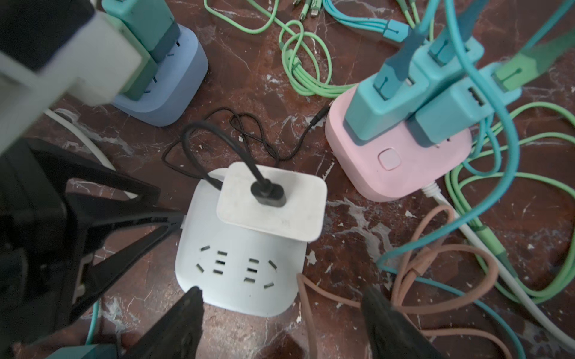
Checking: how far is the pink socket located at (x=367, y=167) from my camera right now? Reply in plain English.
The depth is 162 mm.
Quick one: depth of the spot at (x=199, y=62)? Reply in plain English.
208 mm.
Let me know whether the plug located at (x=273, y=214) is farther from the camera than 59 mm.
yes
I wonder if the spot at (x=271, y=36) is further away from the camera than the spot at (x=145, y=18).
yes
Figure out whether the spot at (x=381, y=318) or the spot at (x=313, y=59) is nearer the camera. Reply in plain English.
That's the spot at (x=381, y=318).
